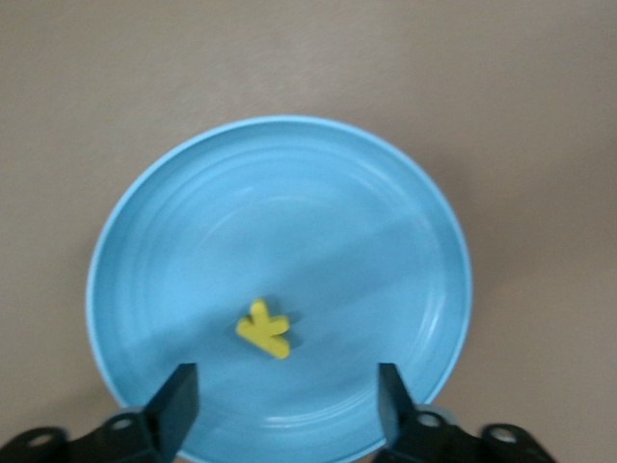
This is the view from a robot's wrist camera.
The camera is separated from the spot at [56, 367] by 207 millimeters.
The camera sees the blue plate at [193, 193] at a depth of 190 millimeters.
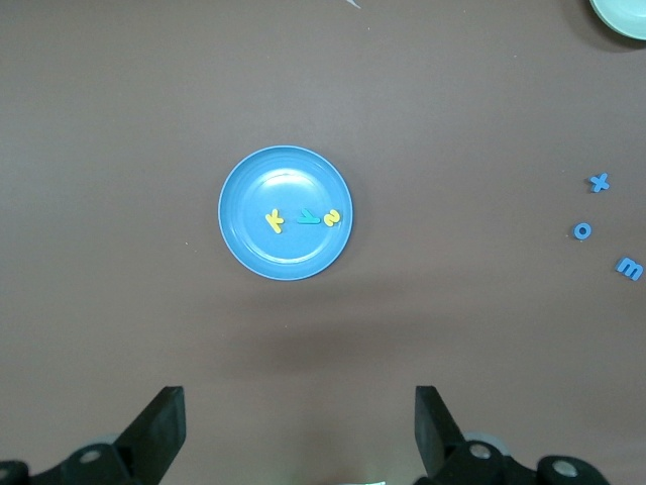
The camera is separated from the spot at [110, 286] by 620 millimeters.
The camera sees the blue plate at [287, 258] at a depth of 598 millimeters.
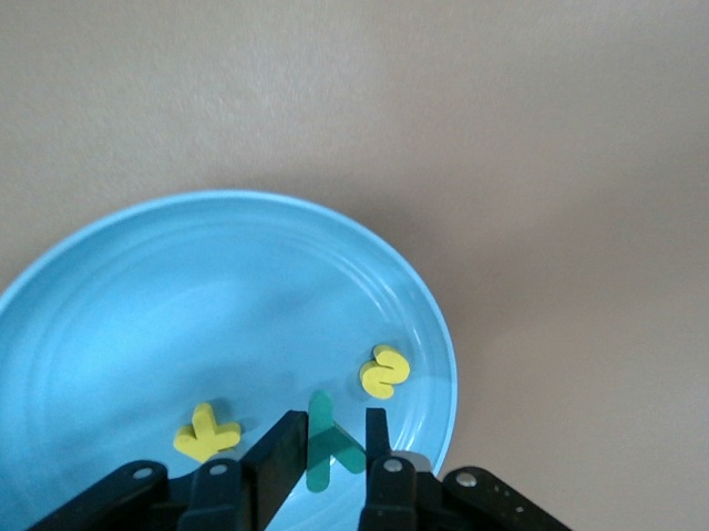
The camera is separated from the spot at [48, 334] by 165 millimeters.
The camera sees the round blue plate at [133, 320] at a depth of 176 millimeters.
